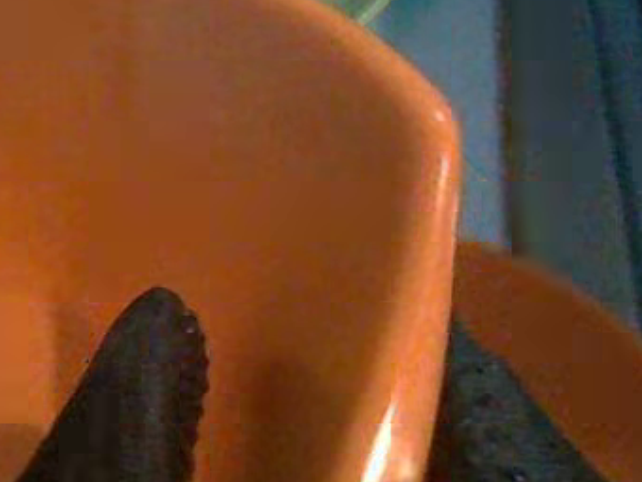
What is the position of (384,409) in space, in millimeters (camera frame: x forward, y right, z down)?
(67, 5, 15)

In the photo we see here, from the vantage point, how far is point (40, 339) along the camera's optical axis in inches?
5.79

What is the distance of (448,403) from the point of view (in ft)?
0.244

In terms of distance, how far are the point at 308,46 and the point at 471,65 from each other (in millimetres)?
118

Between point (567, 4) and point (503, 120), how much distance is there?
0.156 feet

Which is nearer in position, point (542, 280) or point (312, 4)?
point (312, 4)

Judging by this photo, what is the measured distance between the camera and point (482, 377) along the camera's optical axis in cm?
7.6

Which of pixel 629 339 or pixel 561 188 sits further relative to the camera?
pixel 561 188

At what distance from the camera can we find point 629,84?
19.7cm

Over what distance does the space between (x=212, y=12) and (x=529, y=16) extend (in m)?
0.131

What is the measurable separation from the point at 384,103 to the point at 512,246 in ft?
0.286

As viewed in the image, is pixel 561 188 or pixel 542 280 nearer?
pixel 542 280

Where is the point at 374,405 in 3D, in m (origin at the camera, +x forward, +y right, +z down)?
(0.067, 0.004, 0.014)

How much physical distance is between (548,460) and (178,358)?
1.47 inches

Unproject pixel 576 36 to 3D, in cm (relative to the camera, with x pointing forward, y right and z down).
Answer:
(21.0, 6.5, -5.2)

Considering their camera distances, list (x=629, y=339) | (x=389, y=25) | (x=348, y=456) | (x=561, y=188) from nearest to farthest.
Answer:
(x=348, y=456)
(x=629, y=339)
(x=561, y=188)
(x=389, y=25)

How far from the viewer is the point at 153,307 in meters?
0.089

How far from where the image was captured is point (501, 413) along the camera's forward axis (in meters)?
0.073

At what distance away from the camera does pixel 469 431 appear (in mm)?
71

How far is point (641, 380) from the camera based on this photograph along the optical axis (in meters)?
0.141

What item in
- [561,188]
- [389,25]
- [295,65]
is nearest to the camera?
[295,65]

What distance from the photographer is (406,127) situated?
3.37 inches

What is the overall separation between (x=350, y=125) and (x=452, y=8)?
14.4 centimetres
